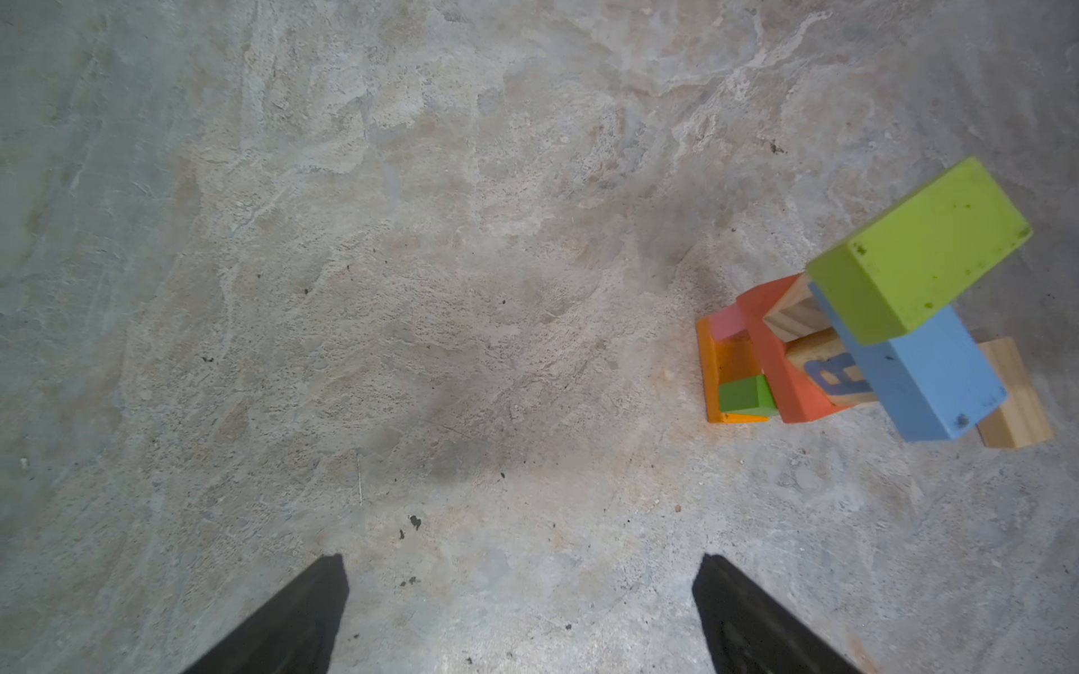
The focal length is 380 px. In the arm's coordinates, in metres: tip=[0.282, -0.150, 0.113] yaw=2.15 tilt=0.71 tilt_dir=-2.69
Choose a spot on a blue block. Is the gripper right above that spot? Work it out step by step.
Blue block: at (928, 379)
Where the gripper would land: (496, 512)
Error right in the picture: about 0.131 m
Error up in the picture: about 0.048 m
Picture right, in the arm's axes = (cos(yaw), sin(yaw)) = (cos(2.15), sin(2.15)) = (-0.547, 0.837)
Picture up, in the arm's axes = (-sin(yaw), cos(yaw)) = (-0.837, -0.547)
Move = error right * picture right + error up * picture up = 0.131 * (-0.547, 0.837) + 0.048 * (-0.837, -0.547) = (-0.112, 0.083) m
Target = tip + move = (0.282, -0.150) + (-0.112, 0.083) = (0.170, -0.067) m
Distance to move = sqrt((-0.112)^2 + 0.083^2) = 0.139 m
Lined up (within 0.02 m)? 0.139 >= 0.02, so no
